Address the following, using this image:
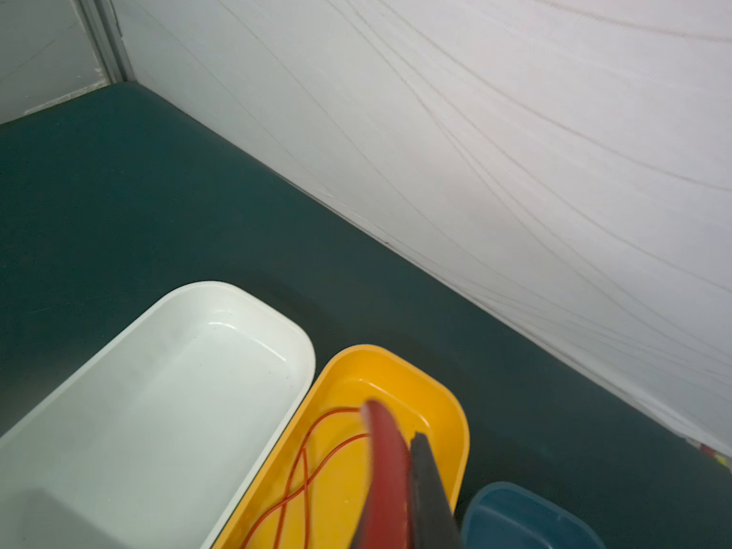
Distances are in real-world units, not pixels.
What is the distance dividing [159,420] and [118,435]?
0.03 m

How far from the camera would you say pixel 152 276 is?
41.8cm

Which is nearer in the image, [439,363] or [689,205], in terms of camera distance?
[689,205]

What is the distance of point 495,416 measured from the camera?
406mm

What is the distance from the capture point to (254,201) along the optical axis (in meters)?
0.51

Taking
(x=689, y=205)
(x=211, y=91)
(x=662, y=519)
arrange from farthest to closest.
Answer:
(x=211, y=91)
(x=662, y=519)
(x=689, y=205)

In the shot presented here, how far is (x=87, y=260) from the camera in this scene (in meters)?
0.41

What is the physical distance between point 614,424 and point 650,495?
8.4 centimetres

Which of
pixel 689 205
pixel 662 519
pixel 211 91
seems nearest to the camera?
pixel 689 205

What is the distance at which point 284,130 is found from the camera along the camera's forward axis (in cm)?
49.7

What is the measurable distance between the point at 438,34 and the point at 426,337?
336 mm

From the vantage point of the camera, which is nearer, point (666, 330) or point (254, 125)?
point (666, 330)

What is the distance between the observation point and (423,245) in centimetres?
49.8

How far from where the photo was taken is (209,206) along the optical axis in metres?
0.49

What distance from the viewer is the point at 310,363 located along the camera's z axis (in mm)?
330

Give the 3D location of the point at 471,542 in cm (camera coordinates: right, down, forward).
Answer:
(11.0, 25.8, 32.5)

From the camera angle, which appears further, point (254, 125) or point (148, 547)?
point (254, 125)

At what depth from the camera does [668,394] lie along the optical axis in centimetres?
43.9

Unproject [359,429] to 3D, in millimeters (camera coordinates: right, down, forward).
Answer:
(-5, 161, 364)

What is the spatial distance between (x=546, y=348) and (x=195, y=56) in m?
0.67

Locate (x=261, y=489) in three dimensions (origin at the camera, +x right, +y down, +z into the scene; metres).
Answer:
(-0.087, 0.172, 0.291)

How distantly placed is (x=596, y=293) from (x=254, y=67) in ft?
1.77

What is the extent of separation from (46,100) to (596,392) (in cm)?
93.3
